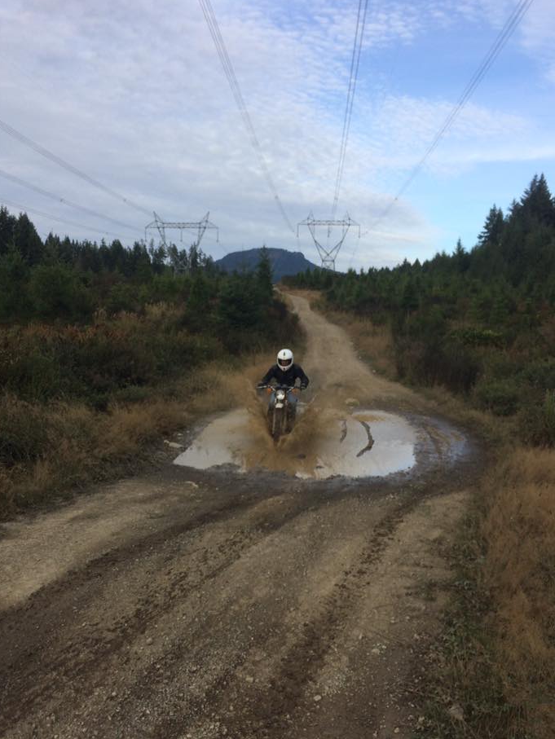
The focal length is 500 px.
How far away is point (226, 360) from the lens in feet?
58.6

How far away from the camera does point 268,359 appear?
1891 centimetres

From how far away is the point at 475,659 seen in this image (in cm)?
364

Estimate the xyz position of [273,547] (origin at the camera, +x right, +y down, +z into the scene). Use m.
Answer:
(-0.05, 1.96, 5.48)

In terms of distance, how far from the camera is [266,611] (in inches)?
169

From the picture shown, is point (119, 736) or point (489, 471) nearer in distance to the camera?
point (119, 736)

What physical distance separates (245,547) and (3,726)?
2759 millimetres

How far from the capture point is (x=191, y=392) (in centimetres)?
1324

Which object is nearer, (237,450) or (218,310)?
(237,450)

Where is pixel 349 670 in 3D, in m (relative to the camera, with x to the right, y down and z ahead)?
(0.52, 2.20, 3.62)

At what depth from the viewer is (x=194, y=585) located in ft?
15.3

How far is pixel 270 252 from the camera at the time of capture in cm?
3148

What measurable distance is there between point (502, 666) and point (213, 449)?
6631 millimetres

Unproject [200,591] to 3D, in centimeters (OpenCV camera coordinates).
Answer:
(-71, 205, 456)

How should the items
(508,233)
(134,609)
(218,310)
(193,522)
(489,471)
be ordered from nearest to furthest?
(134,609) < (193,522) < (489,471) < (218,310) < (508,233)

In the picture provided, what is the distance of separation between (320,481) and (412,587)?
3193mm

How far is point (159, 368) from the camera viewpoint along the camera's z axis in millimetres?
13896

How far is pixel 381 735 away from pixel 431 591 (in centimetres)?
178

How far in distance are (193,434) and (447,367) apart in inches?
373

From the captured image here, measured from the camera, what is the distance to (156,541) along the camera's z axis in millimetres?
5563

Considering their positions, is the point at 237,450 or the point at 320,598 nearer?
the point at 320,598

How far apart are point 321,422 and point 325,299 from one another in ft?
123

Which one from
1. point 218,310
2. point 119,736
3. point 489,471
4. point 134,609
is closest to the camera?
point 119,736
